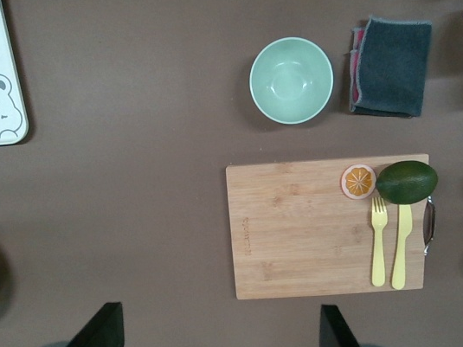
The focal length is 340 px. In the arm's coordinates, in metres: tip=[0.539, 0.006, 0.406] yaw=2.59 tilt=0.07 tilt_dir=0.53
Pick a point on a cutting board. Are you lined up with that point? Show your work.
Cutting board: at (303, 237)
Spot straight below the gripper: (245, 185)
Error right in the image: about 0.096 m
Error up in the image: about -0.091 m
Image right, in the arm's axes = (cos(yaw), sin(yaw)) = (cos(2.59), sin(2.59)) = (-0.852, 0.524)
Image up, in the arm's axes = (-sin(yaw), cos(yaw)) = (-0.524, -0.852)
Move = error right * image right + error up * image up = 0.096 * (-0.852, 0.524) + (-0.091) * (-0.524, -0.852) = (-0.034, 0.128) m
Target = tip + move = (0.539, 0.006) + (-0.034, 0.128) = (0.505, 0.134) m
Length of the move = sqrt((-0.034)^2 + 0.128^2) = 0.132 m
Lined up (within 0.02 m)? 0.132 >= 0.02, so no
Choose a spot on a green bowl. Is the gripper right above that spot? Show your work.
Green bowl: at (292, 74)
Spot straight below the gripper: (245, 185)
Error right in the image: about 0.073 m
Error up in the image: about 0.172 m
Image right, in the arm's axes = (cos(yaw), sin(yaw)) = (cos(2.59), sin(2.59)) = (-0.852, 0.524)
Image up, in the arm's axes = (-sin(yaw), cos(yaw)) = (-0.524, -0.852)
Move = error right * image right + error up * image up = 0.073 * (-0.852, 0.524) + 0.172 * (-0.524, -0.852) = (-0.152, -0.108) m
Target = tip + move = (0.539, 0.006) + (-0.152, -0.108) = (0.387, -0.102) m
Length of the move = sqrt((-0.152)^2 + (-0.108)^2) = 0.186 m
Lined up (within 0.02 m)? 0.186 >= 0.02, so no
